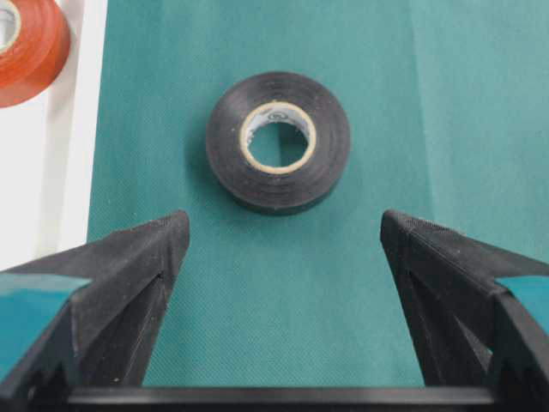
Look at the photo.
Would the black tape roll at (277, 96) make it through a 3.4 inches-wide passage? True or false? true
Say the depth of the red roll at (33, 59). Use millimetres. approx. 274 millimetres
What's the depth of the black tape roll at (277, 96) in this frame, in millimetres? approx. 268 millimetres
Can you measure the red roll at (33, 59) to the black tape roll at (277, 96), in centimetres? approx. 12.5 centimetres
